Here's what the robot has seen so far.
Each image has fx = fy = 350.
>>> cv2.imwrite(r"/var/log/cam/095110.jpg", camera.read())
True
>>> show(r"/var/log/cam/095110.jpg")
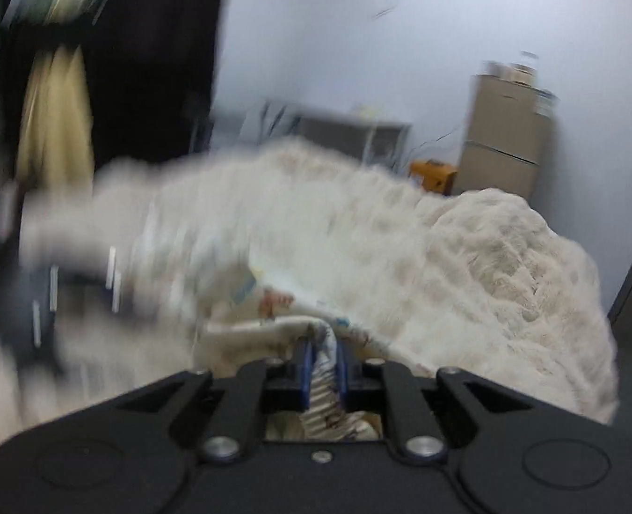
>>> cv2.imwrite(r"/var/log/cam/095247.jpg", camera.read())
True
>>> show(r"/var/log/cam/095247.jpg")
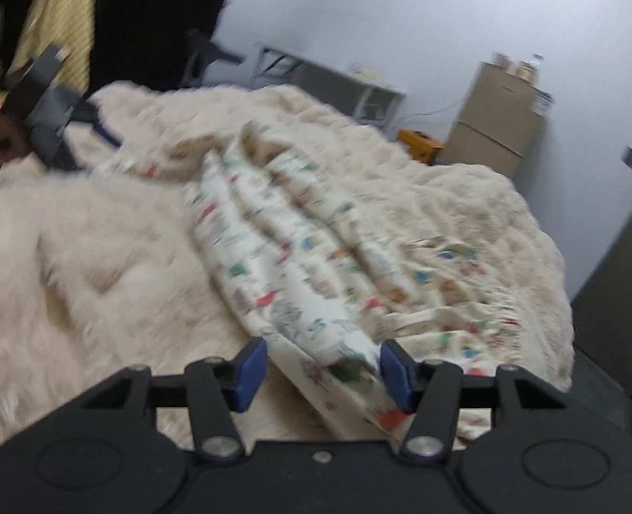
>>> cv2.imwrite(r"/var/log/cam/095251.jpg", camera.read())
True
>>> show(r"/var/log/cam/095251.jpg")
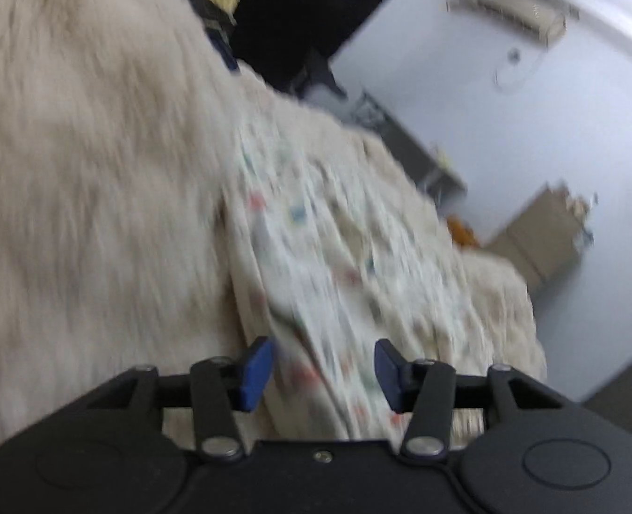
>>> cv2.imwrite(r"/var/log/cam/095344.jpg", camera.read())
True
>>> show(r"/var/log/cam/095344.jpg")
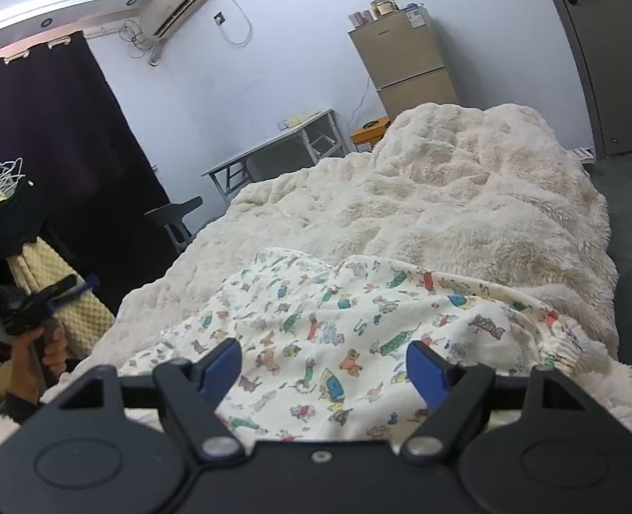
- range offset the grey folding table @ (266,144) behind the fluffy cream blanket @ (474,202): 1.62m.
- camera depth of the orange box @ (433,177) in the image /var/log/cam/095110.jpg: 1.76m.
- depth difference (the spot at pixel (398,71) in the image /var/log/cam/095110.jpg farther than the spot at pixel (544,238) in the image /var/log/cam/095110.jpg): 1.38m.
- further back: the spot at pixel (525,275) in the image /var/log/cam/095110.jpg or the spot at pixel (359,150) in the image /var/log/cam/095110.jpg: The spot at pixel (359,150) in the image /var/log/cam/095110.jpg.
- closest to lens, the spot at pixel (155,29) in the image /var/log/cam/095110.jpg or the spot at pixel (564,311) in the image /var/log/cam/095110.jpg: The spot at pixel (564,311) in the image /var/log/cam/095110.jpg.
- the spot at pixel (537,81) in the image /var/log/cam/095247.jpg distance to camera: 1.49m.
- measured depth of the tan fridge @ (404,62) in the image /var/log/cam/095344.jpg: 1.45m.
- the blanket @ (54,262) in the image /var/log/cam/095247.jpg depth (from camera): 0.16m.
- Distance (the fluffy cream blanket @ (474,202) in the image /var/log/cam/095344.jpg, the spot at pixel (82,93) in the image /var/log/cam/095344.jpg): 2.74m.
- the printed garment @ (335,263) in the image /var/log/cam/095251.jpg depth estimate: 0.27m.
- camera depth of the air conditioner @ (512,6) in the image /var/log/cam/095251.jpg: 1.90m.
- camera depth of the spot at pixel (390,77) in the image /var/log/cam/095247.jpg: 2.07m.
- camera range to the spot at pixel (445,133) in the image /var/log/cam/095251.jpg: 2.39m.
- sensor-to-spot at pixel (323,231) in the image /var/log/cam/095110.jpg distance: 0.83m.
